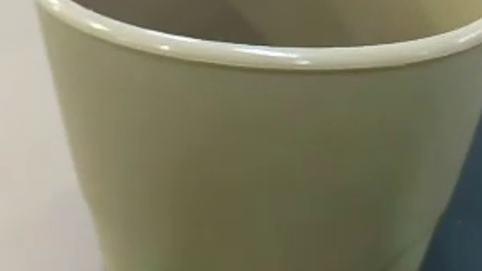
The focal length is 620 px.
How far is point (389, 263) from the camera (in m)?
0.102
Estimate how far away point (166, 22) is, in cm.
14.0
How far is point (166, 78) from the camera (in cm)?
7.4
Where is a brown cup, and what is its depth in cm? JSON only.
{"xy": [268, 182], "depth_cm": 8.1}
